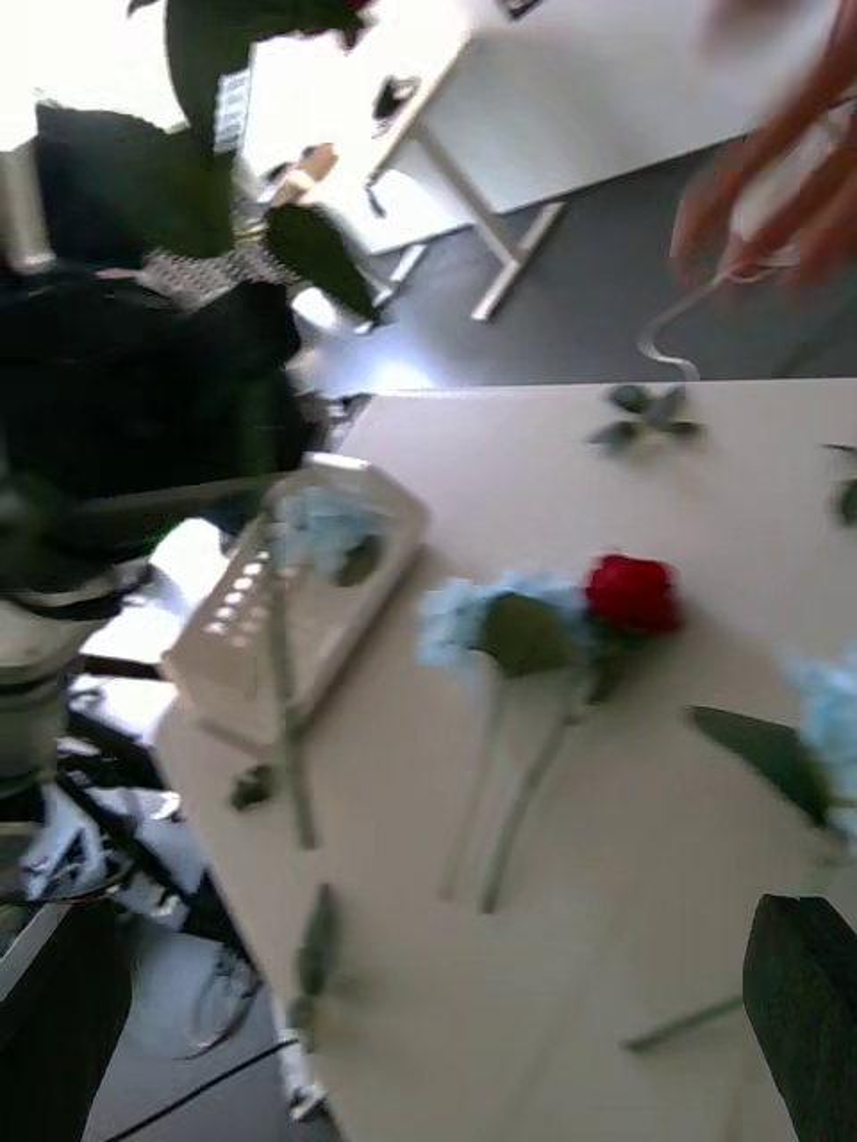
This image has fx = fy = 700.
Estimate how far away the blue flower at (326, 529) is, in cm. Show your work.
Real size ≈ 11.0 cm
Opposite edges: (316, 570), (336, 490)
Apparent size = sqrt((336 - 316)^2 + (570 - 490)^2) = 82 px
Distance from the camera = focal length * real size / apparent size = 700 * 11.0 / 82 = 93.9 cm
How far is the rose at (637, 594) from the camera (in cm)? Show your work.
Real size ≈ 6.8 cm
Opposite edges: (586, 594), (673, 594)
Apparent size = 673 - 586 = 87 px
Distance from the camera = focal length * real size / apparent size = 700 * 6.8 / 87 = 54.7 cm
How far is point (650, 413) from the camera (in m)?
0.717
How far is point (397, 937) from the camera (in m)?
0.599
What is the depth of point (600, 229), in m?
2.537
